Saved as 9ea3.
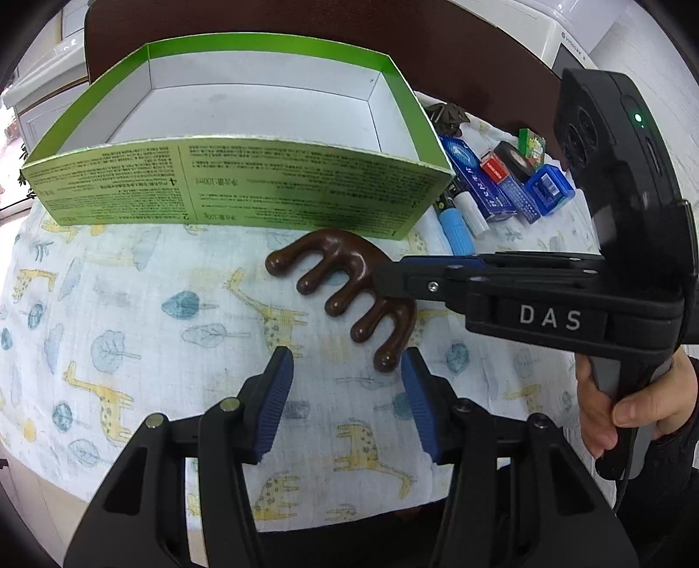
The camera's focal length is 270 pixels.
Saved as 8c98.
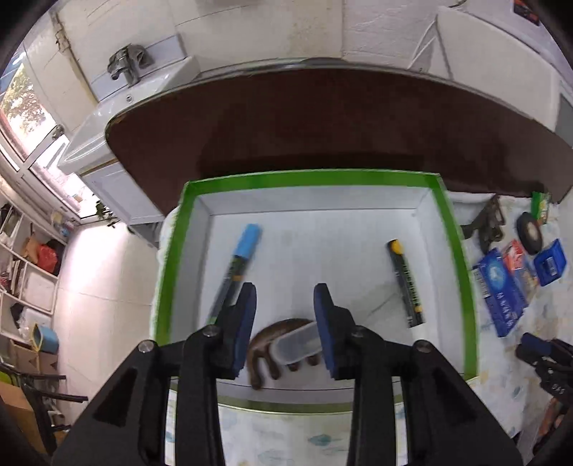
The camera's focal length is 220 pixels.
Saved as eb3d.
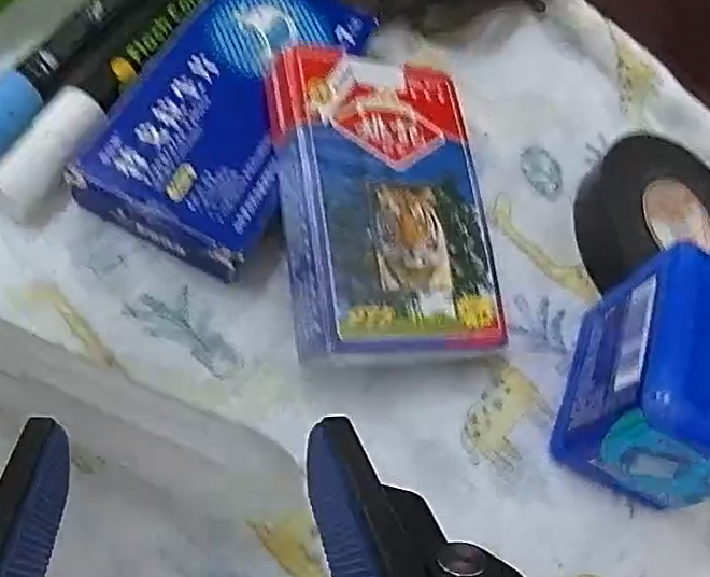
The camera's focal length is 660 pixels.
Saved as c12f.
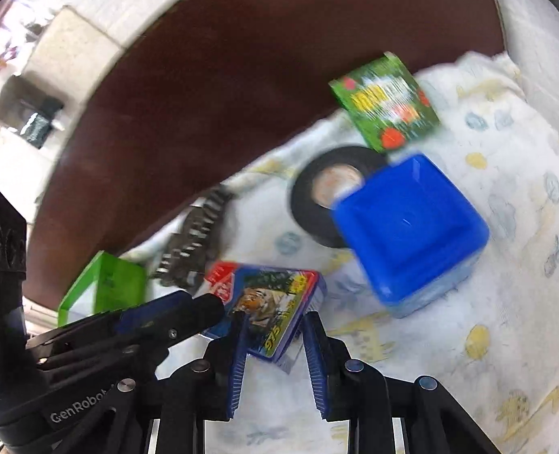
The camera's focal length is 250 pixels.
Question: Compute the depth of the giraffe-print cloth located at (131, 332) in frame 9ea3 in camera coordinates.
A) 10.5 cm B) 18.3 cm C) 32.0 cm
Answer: A

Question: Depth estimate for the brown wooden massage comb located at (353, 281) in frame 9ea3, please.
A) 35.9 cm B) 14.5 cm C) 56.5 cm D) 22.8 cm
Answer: B

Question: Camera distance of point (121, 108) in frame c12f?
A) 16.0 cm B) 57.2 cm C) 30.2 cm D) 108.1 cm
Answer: A

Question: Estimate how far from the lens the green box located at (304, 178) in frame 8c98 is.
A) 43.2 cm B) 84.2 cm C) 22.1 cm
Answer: C

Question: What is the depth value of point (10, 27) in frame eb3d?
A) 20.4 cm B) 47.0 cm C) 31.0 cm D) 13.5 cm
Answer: A

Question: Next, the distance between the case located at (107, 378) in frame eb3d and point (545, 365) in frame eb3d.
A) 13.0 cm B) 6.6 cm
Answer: A

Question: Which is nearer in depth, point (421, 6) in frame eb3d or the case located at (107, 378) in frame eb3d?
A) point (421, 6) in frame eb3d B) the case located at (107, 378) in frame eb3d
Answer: B

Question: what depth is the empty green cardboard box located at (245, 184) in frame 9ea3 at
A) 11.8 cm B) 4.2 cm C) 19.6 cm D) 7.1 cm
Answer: A

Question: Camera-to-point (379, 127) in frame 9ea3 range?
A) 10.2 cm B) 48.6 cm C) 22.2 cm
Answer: C

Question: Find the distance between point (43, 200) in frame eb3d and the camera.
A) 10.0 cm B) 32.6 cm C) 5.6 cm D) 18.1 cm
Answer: D

